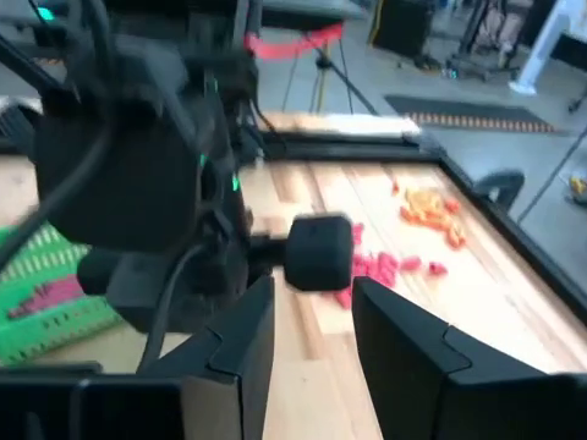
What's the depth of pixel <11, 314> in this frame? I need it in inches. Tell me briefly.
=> Roughly 12.1 inches from the viewpoint.
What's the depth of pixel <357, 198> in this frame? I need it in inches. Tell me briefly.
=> Roughly 22.1 inches from the viewpoint.
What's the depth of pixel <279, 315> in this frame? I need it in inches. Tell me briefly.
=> Roughly 14.8 inches from the viewpoint.
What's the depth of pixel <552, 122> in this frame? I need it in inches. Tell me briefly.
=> Roughly 140.9 inches from the viewpoint.
